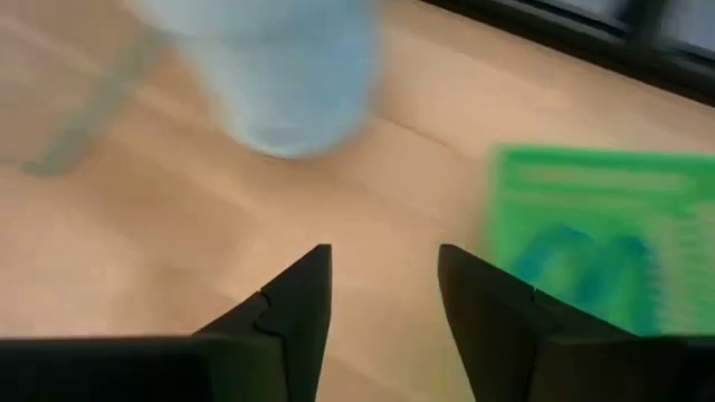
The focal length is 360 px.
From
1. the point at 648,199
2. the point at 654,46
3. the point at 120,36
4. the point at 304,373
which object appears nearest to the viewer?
the point at 304,373

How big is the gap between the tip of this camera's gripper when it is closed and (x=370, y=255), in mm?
105

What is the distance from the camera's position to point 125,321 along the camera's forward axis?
0.209 meters

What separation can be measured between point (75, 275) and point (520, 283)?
250mm

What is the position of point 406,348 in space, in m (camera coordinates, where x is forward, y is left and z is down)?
(0.197, -0.027, 0.081)

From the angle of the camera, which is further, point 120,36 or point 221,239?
point 120,36

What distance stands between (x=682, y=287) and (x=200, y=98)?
0.305 metres

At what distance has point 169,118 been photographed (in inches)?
9.73

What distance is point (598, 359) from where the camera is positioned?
4.8 centimetres

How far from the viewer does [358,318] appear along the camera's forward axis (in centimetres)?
20.3

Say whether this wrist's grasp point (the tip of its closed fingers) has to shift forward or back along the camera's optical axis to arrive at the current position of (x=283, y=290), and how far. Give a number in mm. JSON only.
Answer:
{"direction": "back", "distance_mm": 36}

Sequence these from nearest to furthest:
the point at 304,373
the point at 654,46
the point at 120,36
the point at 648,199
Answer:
the point at 304,373 → the point at 648,199 → the point at 654,46 → the point at 120,36

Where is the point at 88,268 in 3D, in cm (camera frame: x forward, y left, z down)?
(21.9, 16.2, 4.2)

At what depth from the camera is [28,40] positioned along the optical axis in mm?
271

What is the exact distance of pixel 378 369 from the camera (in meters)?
0.195

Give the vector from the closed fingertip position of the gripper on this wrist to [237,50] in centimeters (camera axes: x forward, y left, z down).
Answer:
(3.3, 5.7, -7.7)

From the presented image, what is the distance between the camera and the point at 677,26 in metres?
0.220

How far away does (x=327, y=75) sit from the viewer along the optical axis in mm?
160

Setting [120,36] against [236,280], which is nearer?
[236,280]

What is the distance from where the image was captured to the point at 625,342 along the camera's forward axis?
0.146ft

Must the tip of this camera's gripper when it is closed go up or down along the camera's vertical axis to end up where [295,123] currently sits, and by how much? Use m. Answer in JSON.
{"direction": "up", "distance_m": 0.056}

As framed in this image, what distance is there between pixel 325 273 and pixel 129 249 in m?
0.190

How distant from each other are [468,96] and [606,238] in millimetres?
118

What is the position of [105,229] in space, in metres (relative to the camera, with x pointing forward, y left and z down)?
(0.226, 0.157, 0.019)

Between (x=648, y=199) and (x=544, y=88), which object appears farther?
(x=544, y=88)

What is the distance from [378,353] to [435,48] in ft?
0.663

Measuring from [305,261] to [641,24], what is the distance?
269 mm
